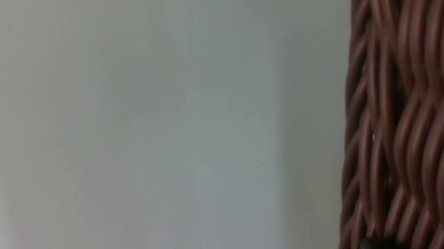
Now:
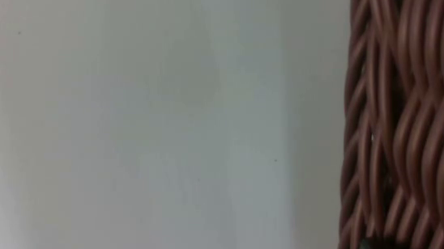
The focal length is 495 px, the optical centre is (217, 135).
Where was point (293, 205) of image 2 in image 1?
[272, 207]
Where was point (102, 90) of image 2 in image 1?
[86, 90]
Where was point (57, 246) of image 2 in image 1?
[37, 246]
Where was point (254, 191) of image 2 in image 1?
[234, 193]
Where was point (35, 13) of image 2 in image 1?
[20, 12]
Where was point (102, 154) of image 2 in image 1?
[84, 154]
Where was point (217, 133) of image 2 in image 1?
[199, 135]
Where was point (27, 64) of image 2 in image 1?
[11, 62]
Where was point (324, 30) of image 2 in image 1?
[305, 37]
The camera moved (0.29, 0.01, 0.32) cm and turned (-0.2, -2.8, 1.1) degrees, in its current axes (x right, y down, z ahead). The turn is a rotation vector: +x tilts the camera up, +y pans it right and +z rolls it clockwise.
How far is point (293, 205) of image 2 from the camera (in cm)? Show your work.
In image 1: (272, 207)
Lens distortion: small
Corrected for the turn = (272, 207) rotated by (0.2, 2.8, -1.1) degrees = (298, 204)
Parallax in x = 298 - 293 = 5 px, too small to triangulate
Depth by eye ~ 26.3 cm
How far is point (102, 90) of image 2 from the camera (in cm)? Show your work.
In image 1: (86, 90)
Lens distortion: small
Corrected for the turn = (86, 90) rotated by (0.2, 2.8, -1.1) degrees = (111, 91)
Parallax in x = 111 - 102 = 9 px, too small to triangulate
Depth by eye ~ 21.3 cm
